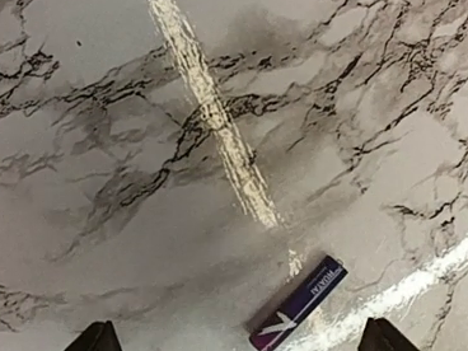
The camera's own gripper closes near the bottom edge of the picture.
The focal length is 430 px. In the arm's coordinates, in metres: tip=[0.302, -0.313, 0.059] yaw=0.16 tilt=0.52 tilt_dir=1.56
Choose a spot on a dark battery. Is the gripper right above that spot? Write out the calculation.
Dark battery: at (294, 310)
Going straight down, the gripper lands at: (226, 283)
Offset right in the picture: about 0.025 m
Offset up in the picture: about -0.011 m
Picture right, in the arm's axes = (cos(yaw), sin(yaw)) = (cos(0.16), sin(0.16)) = (0.987, 0.159)
Picture up, in the arm's axes = (-sin(yaw), cos(yaw)) = (-0.159, 0.987)
Move = offset right * picture right + offset up * picture up = 0.025 * (0.987, 0.159) + (-0.011) * (-0.159, 0.987) = (0.026, -0.007) m
Goal = tip + move = (0.302, -0.313) + (0.026, -0.007) = (0.328, -0.320) m
Length of the move = sqrt(0.026^2 + (-0.007)^2) = 0.027 m
Lined up (within 0.02 m)? 0.027 >= 0.02, so no
